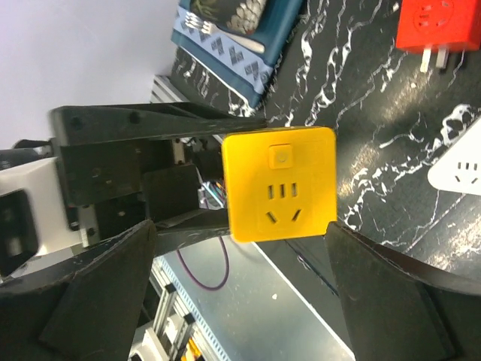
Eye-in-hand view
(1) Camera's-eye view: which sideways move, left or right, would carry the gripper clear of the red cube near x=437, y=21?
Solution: Left.
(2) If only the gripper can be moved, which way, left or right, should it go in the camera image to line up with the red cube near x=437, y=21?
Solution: Right.
